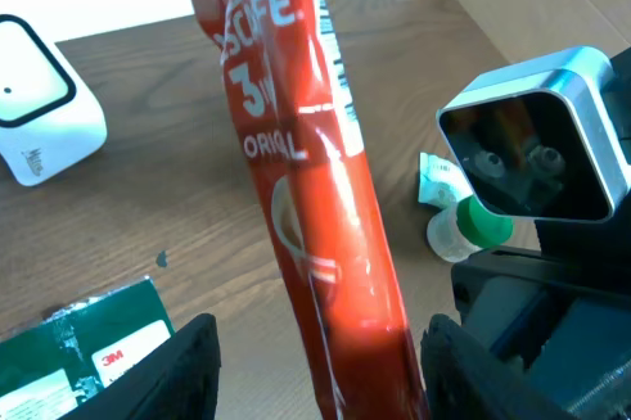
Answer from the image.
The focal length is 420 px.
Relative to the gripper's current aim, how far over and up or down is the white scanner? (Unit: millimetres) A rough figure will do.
257 mm to the left, 10 mm up
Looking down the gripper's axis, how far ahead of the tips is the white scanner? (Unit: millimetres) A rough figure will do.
272 mm
